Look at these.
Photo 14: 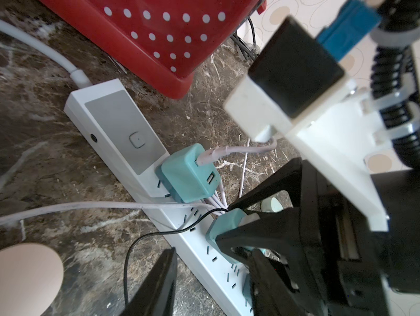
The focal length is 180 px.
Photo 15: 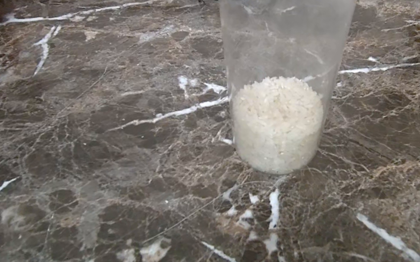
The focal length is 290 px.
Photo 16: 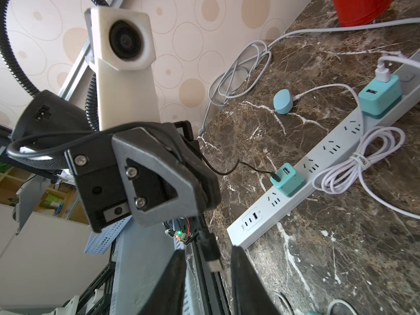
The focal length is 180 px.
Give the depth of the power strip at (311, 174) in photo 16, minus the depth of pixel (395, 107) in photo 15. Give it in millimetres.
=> 84 mm
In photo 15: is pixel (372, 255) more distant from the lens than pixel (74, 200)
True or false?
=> False
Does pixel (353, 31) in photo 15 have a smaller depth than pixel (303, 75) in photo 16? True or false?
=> True
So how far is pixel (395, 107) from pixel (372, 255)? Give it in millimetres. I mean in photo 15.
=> 124 mm
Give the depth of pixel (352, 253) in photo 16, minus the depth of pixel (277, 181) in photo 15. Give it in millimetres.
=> 55 mm
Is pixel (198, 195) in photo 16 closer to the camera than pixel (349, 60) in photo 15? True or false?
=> True
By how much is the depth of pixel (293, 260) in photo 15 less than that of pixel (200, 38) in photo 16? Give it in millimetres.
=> 428 mm
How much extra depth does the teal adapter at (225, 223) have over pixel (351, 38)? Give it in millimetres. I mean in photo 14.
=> 89 mm
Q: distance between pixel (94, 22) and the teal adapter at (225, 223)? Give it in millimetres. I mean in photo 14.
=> 202 mm
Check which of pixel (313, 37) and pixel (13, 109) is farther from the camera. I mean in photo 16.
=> Pixel (13, 109)
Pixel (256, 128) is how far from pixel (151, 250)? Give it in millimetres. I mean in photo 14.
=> 153 mm
